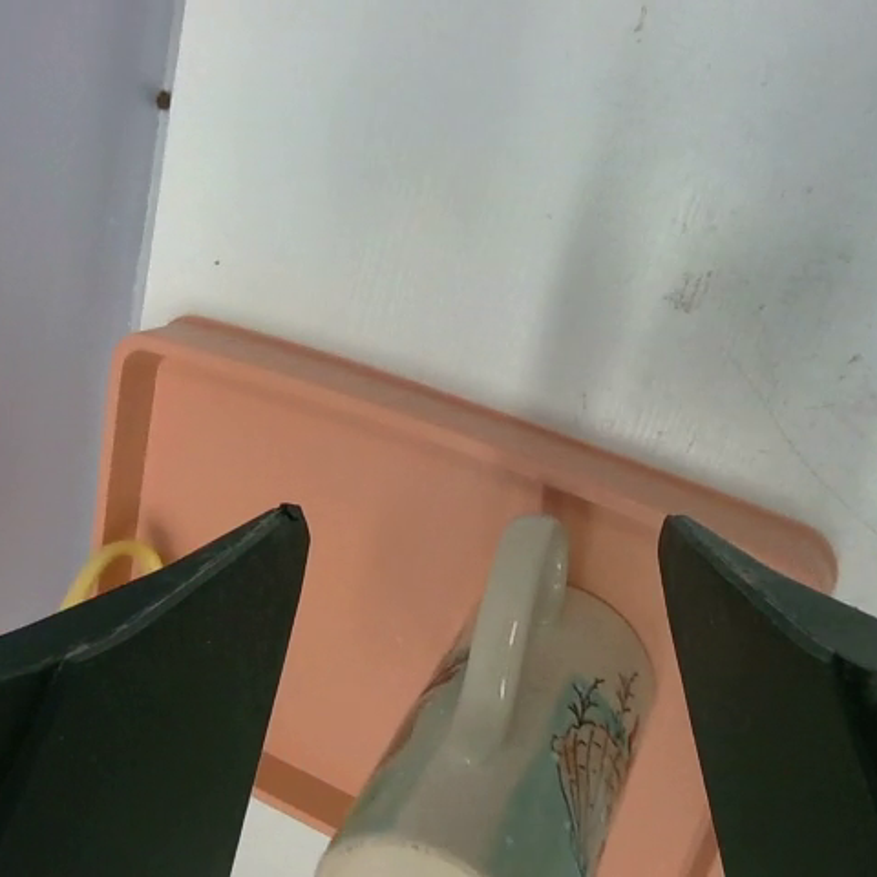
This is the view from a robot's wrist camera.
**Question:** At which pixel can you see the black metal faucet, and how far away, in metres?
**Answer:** No black metal faucet visible

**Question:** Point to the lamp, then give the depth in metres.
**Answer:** Not in frame

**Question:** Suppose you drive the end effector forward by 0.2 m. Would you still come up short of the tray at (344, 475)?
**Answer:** No

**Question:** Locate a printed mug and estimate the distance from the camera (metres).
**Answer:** (516, 750), 0.217 m

